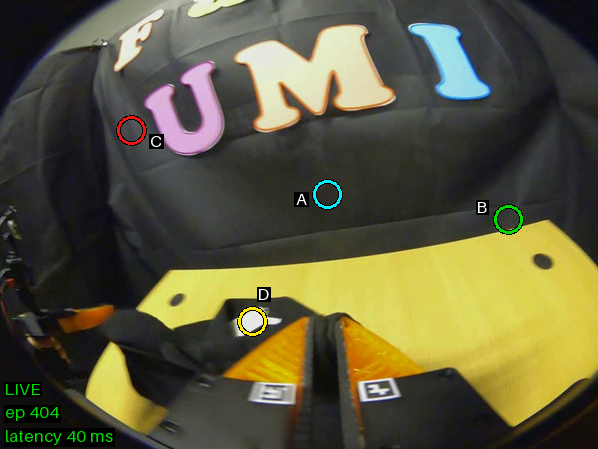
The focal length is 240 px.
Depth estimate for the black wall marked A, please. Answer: 64.4 cm
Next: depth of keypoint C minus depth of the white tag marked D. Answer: 25.0 cm
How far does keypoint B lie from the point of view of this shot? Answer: 54.4 cm
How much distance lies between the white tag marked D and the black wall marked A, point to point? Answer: 42.2 cm
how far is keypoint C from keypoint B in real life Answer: 136.3 cm
